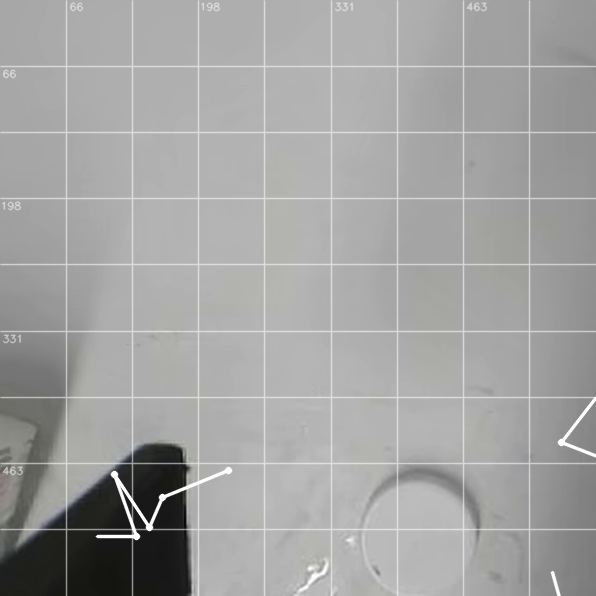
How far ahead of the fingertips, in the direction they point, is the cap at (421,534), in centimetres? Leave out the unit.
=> 13.7
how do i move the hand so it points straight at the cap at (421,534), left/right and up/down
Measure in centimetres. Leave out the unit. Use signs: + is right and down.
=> 0.6, 11.3
